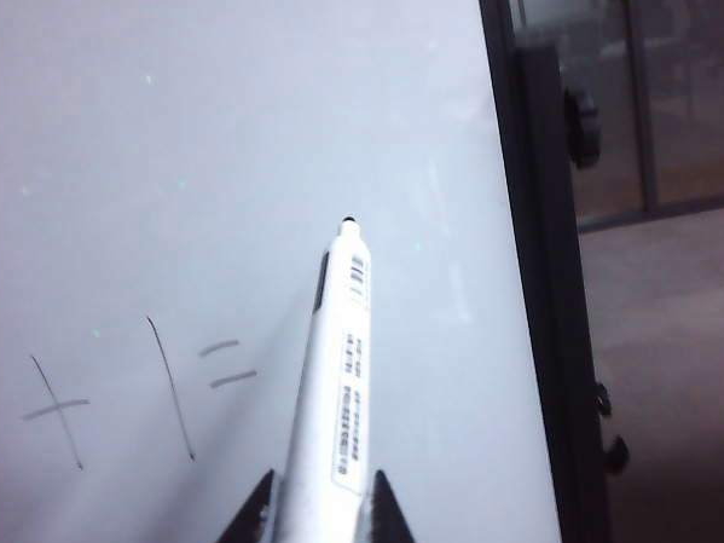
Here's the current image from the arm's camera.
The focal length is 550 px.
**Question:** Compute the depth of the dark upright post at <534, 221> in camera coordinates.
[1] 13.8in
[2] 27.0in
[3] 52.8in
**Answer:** 1

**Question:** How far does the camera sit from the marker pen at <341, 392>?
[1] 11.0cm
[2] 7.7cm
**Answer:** 1

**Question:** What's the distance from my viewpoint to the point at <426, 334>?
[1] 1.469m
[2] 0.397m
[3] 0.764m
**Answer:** 2

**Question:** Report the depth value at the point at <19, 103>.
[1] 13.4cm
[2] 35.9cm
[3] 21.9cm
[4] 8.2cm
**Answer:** 2

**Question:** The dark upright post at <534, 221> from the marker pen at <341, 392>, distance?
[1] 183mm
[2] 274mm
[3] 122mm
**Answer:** 2

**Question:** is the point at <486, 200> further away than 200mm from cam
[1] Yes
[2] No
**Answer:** 1

